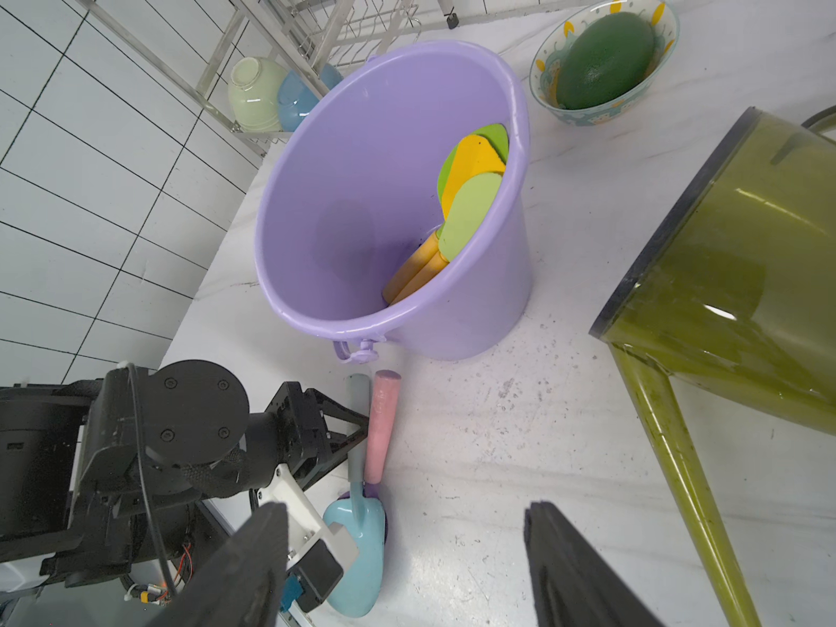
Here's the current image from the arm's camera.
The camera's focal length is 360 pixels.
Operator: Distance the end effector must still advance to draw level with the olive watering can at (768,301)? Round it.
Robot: Approximately 4 in
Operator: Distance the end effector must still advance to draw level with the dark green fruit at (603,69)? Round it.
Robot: Approximately 12 in
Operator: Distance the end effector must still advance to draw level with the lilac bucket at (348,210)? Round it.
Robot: Approximately 12 in
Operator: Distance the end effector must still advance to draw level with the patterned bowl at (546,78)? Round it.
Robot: Approximately 14 in
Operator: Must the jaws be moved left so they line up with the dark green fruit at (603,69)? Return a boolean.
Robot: False
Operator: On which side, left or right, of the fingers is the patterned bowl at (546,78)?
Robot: Right
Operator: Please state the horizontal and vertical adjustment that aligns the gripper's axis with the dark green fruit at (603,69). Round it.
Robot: 7 in to the right, then 5 in up
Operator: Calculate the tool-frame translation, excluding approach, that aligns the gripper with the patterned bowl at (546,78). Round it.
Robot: 5 in to the right, then 5 in up
